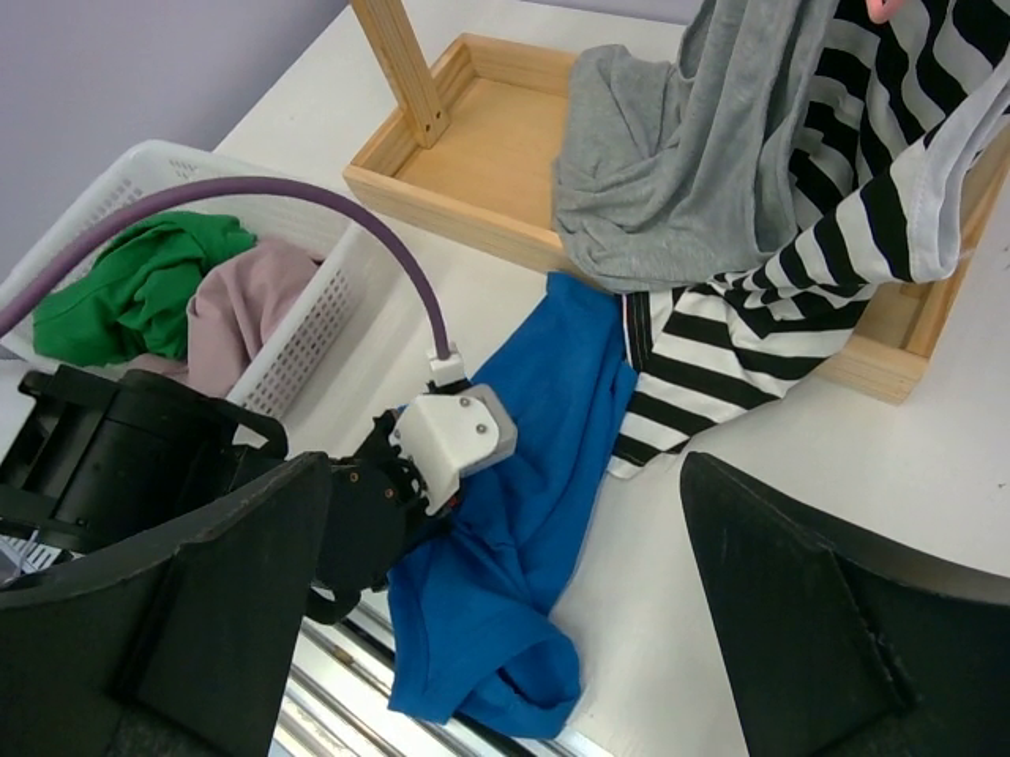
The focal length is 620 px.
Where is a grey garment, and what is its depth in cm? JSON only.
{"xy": [671, 172], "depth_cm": 48.5}
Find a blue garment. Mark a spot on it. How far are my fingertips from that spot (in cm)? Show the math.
Where the fingertips would meet: pixel (504, 465), depth ≈ 14.9 cm
Blue garment: pixel (482, 653), depth ≈ 42.8 cm
Ahead = object depth - fingertip depth = 42.8 - 14.9 = 27.9 cm
Right of the fingertips ≈ -1.9 cm
Down from the fingertips ≈ 16.7 cm
Distance = √(ahead² + right² + down²) = √(27.9² + (-1.9)² + 16.7²) = 32.6 cm
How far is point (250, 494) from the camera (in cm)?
11.4
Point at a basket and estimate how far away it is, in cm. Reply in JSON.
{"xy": [155, 166], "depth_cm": 68.1}
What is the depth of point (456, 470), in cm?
34.6
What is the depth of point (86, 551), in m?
0.241
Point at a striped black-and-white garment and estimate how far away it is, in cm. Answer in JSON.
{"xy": [909, 93], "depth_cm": 31.5}
